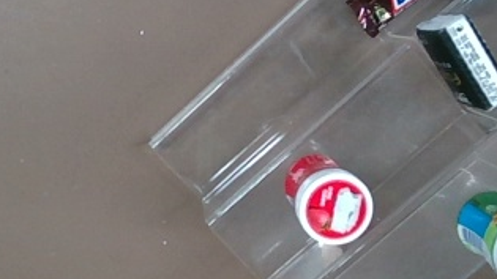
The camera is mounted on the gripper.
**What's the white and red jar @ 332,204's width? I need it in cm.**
4.8

